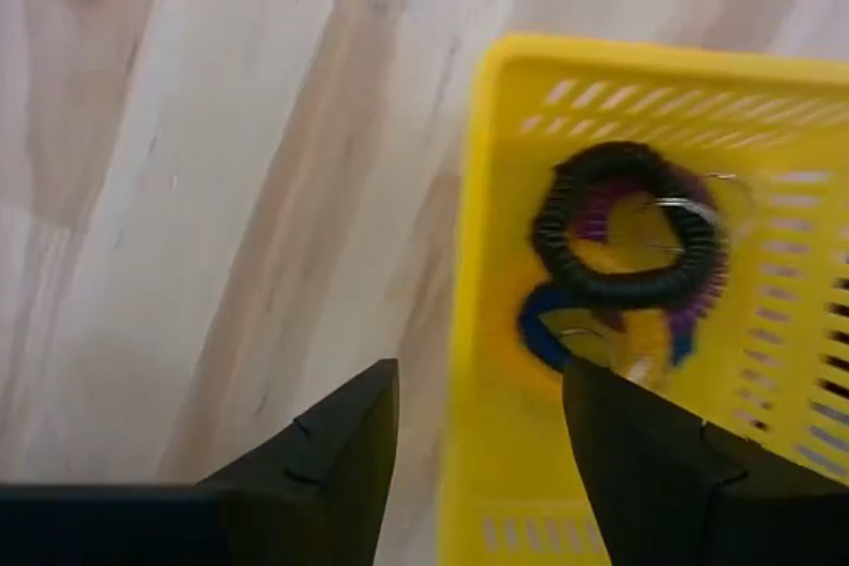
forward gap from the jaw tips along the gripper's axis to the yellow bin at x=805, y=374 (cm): 3.2
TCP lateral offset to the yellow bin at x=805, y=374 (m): 0.096 right
